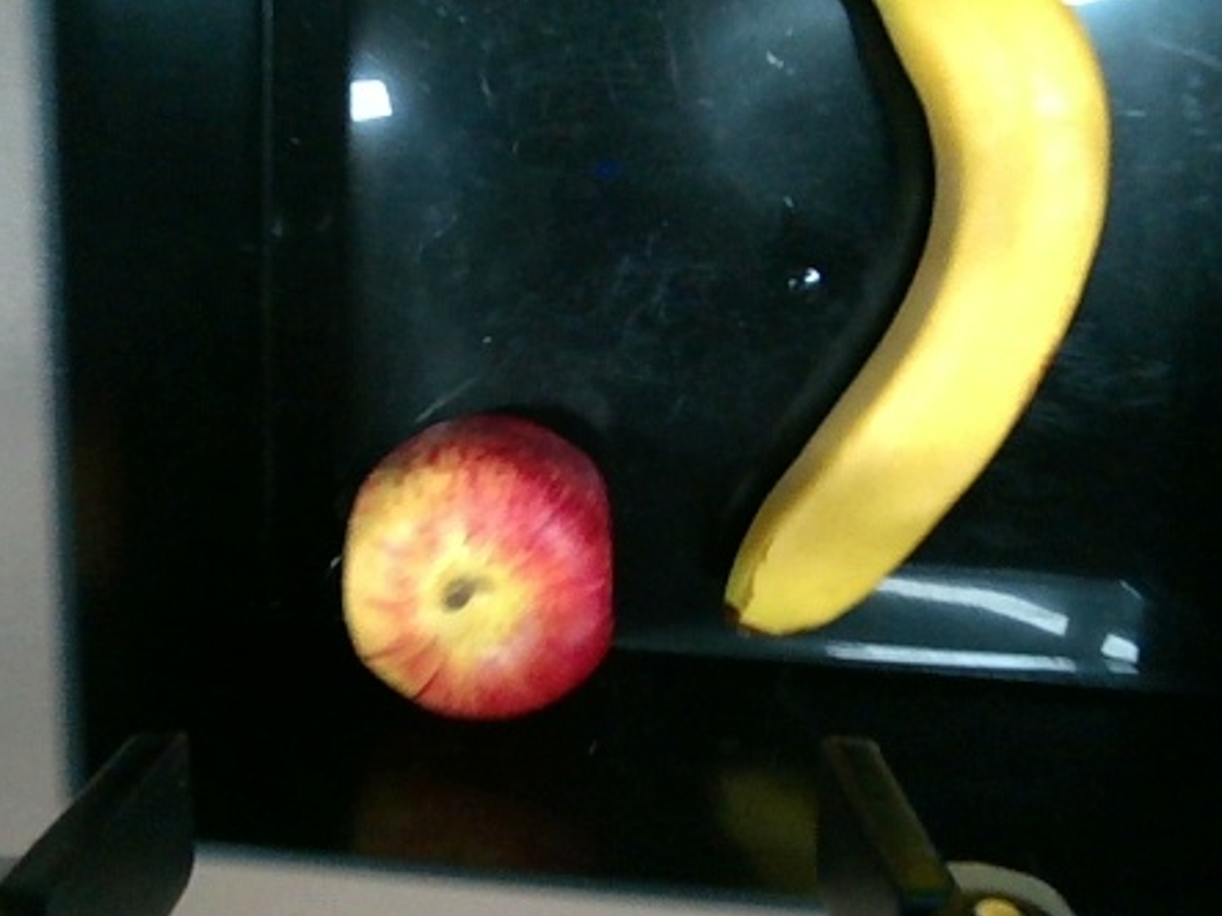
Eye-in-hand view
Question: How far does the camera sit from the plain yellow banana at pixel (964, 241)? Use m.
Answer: approximately 0.251m

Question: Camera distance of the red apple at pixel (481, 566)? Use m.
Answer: approximately 0.245m

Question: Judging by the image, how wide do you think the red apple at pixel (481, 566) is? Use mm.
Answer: approximately 63mm

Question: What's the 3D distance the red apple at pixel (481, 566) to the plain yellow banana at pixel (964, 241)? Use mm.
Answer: approximately 136mm

